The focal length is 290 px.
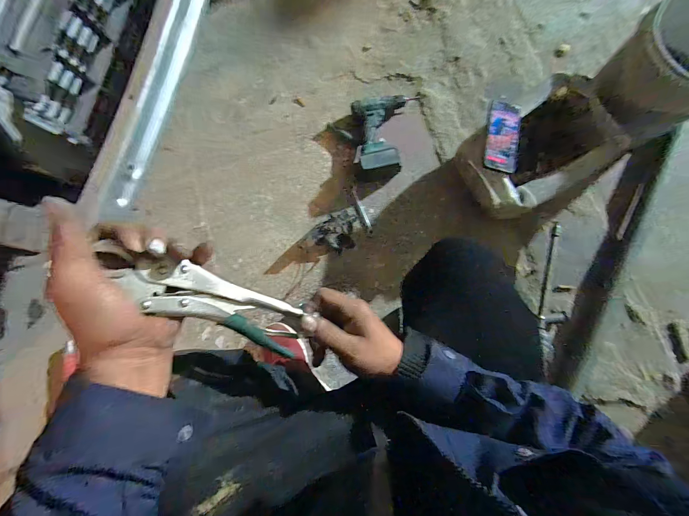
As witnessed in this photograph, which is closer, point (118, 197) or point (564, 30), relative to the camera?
point (118, 197)

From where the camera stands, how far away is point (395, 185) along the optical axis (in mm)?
818

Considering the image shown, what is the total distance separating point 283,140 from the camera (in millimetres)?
879

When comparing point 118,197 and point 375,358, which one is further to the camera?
point 118,197

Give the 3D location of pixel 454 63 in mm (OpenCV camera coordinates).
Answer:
(326, -578, 868)

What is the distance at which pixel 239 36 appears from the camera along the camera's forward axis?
936 millimetres

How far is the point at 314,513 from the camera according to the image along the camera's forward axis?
31.9 centimetres

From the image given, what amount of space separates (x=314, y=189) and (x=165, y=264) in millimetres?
601

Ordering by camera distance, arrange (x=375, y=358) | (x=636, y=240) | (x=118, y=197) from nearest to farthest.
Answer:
1. (x=375, y=358)
2. (x=118, y=197)
3. (x=636, y=240)

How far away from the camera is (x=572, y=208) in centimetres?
76.9

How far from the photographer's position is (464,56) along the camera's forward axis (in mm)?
858

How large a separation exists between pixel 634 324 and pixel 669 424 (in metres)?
0.228

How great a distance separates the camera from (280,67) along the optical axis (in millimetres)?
913

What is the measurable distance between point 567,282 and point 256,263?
0.855 m

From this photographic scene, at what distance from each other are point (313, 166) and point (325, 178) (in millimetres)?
51

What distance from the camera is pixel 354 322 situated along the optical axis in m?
0.333

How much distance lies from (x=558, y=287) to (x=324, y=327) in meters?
0.732

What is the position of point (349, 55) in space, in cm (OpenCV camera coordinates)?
(1.7, -64.4, 92.9)

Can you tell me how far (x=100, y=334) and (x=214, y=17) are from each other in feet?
3.669

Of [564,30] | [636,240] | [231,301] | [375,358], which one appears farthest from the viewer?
[564,30]

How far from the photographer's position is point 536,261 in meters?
0.754

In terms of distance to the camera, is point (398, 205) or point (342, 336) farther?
point (398, 205)

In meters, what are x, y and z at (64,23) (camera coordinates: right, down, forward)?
(-0.415, -0.348, 0.432)
